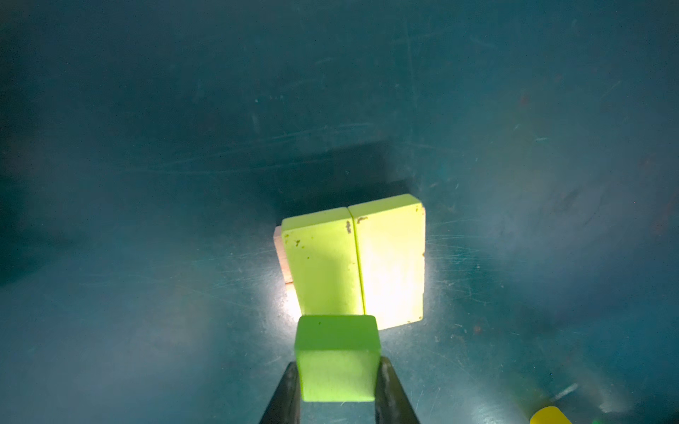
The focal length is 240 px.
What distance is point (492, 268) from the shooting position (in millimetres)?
156

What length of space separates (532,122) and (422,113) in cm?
6.1

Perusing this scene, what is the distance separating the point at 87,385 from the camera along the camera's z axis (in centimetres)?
14.9

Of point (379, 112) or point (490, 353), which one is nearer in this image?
point (379, 112)

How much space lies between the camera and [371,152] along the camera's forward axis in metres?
0.12

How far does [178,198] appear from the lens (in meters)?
0.12

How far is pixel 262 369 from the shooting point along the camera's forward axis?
163mm

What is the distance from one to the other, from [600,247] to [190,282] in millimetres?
264

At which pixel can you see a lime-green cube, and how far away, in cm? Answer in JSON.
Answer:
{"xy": [336, 357], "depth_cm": 8.5}

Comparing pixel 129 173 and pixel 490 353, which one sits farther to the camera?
pixel 490 353

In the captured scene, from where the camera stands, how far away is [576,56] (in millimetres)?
114

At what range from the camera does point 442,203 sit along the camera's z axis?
0.13 m

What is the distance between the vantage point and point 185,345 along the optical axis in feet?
0.48

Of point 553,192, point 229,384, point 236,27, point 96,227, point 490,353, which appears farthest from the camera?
point 490,353

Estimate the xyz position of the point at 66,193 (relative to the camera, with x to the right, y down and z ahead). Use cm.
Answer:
(-12.3, -1.7, 10.8)

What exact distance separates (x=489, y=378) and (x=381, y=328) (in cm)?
14.7

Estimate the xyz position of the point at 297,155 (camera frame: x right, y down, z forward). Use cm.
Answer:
(-1.8, -3.4, 11.5)

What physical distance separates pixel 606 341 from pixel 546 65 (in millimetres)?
223
